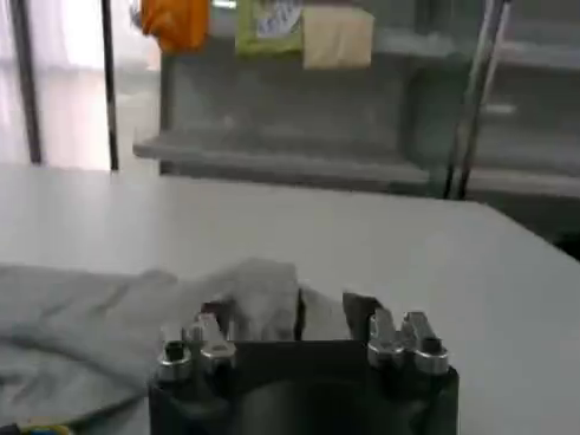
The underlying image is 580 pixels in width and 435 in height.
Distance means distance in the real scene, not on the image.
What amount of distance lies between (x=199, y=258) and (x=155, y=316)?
0.369 ft

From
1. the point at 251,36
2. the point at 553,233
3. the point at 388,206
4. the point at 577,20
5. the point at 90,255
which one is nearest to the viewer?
the point at 90,255

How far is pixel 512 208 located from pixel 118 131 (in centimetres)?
143.7

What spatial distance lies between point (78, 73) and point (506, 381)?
1.93 m

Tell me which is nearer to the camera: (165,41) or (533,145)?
(165,41)

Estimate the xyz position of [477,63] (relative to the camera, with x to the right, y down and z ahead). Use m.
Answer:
(0.475, -0.389, 1.001)

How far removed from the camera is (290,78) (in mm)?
1464

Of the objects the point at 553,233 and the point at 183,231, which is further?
the point at 553,233

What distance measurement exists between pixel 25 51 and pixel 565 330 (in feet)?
6.84

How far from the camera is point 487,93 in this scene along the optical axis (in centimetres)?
103.0

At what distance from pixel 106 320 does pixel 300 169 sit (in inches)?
37.70

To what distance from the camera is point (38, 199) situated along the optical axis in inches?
19.56

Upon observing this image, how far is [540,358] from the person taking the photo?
0.940 feet

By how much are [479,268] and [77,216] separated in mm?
461

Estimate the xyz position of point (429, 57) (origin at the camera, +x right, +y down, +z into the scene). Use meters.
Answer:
(0.396, -0.455, 1.126)

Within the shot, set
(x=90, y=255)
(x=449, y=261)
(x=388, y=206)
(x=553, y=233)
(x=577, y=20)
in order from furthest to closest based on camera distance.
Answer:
(x=553, y=233)
(x=577, y=20)
(x=388, y=206)
(x=449, y=261)
(x=90, y=255)

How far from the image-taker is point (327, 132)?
5.023 ft

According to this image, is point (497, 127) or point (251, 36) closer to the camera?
point (251, 36)

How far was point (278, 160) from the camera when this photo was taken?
3.859ft

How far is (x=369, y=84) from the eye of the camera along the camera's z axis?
1.47m

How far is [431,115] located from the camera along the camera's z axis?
55.85 inches

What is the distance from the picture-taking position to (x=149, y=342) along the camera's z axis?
0.25 meters

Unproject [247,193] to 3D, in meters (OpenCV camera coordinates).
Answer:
(-0.066, -0.037, 0.607)
